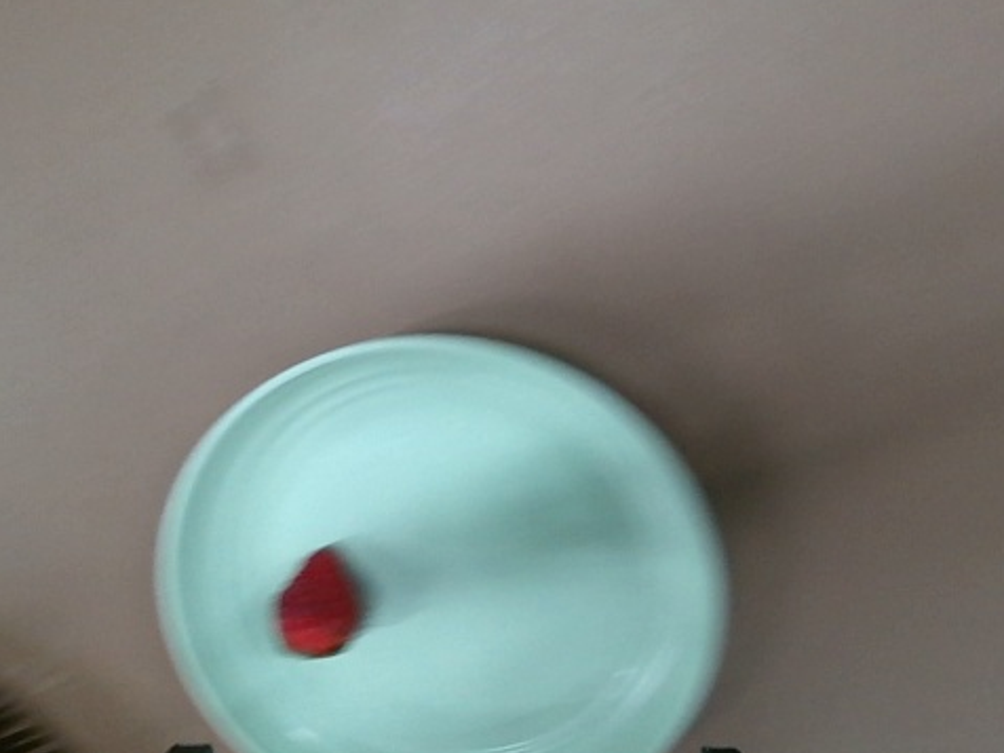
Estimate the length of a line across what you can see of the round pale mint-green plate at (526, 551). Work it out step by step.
Real span ≈ 19.9 cm
Opposite edges: (157, 586), (726, 586)
Span in pixels = 726 - 157 = 569 px
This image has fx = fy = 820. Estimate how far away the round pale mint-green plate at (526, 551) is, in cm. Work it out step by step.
Depth = focal length × real span / span in pixels = 820 × 19.9 / 569 = 28.7 cm
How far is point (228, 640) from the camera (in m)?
0.307
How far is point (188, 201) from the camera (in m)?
0.273
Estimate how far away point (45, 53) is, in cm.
26.1
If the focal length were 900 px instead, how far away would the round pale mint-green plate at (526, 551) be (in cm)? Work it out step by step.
Depth = focal length × real span / span in pixels = 900 × 19.9 / 569 = 31.5 cm
